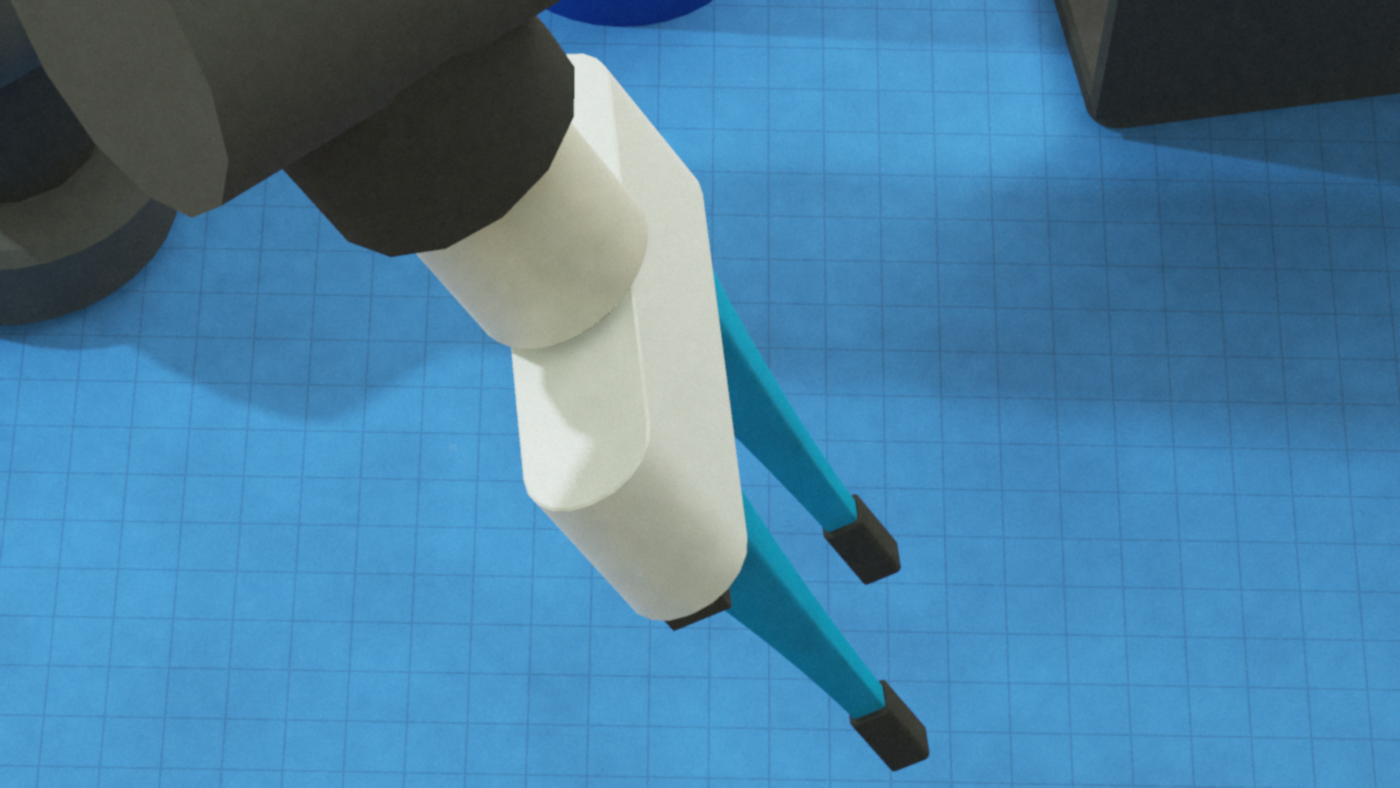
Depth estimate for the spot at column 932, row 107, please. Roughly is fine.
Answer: Approx. 1.7 m
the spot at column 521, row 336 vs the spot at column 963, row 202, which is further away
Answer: The spot at column 963, row 202
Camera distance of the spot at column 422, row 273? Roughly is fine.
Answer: Approx. 1.6 m
